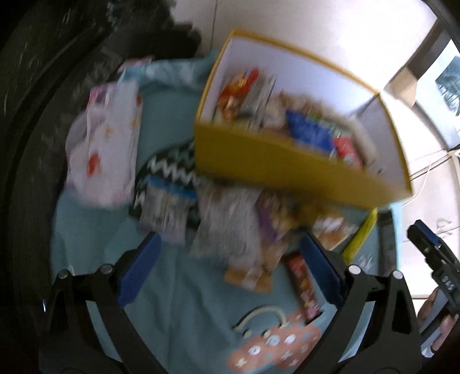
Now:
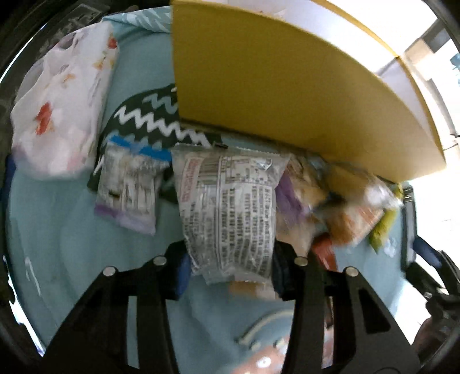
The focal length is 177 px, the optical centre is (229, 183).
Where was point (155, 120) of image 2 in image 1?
[178, 169]
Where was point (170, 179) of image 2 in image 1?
[192, 211]
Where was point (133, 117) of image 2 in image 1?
[162, 166]
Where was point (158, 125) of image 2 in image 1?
[180, 173]
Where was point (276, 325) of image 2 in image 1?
[263, 318]
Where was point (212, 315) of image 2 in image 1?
[216, 305]
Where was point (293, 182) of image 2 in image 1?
[273, 215]
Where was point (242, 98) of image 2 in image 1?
[237, 165]
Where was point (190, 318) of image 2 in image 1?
[201, 307]
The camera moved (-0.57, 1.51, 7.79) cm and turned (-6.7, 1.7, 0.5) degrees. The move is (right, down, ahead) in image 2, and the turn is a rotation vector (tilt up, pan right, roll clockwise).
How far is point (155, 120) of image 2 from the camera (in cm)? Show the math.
In image 1: (178, 169)
Lens distortion: too large to triangulate
Depth by eye ~ 15.3 cm
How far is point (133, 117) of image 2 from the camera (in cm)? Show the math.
In image 1: (162, 166)
Lens distortion: too large to triangulate
Depth by eye ~ 14.6 cm
